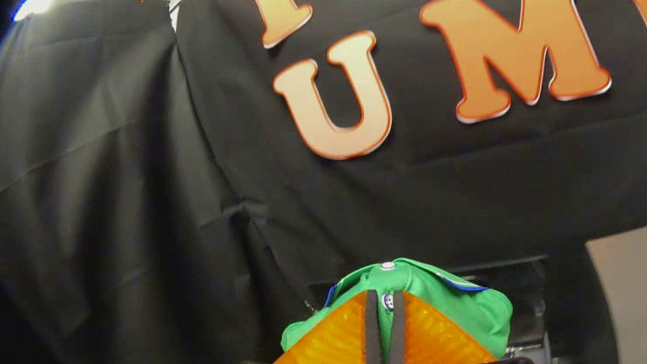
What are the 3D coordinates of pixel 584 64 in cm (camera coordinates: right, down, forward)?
(52.5, -29.3, 35.5)

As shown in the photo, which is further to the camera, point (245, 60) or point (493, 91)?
point (245, 60)

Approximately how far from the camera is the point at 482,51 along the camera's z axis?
0.467 meters

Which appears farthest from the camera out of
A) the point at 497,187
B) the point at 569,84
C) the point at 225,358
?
the point at 225,358

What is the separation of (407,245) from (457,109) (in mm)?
439

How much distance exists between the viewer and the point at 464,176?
0.593 metres

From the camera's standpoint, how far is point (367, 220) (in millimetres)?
779

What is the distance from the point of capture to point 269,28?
73.4cm

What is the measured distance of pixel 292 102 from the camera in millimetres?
760

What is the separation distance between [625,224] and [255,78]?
116.5cm

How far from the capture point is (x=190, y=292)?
75.7 cm

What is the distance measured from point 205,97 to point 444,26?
0.802 m

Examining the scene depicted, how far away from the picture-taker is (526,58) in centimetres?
42.3

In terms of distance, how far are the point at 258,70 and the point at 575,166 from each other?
915 millimetres

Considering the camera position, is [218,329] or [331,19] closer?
[331,19]

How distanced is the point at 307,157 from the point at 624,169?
33.36 inches

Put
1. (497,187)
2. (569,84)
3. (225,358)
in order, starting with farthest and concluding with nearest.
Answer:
(225,358), (497,187), (569,84)

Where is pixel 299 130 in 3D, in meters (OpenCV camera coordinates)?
(-0.072, -0.162, 0.789)

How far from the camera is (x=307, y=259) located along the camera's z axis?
0.918m

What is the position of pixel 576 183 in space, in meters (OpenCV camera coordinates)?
(0.564, 0.008, 0.458)

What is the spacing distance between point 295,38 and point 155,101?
561mm

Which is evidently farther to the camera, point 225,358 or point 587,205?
point 225,358

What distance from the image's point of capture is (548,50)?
0.391 meters
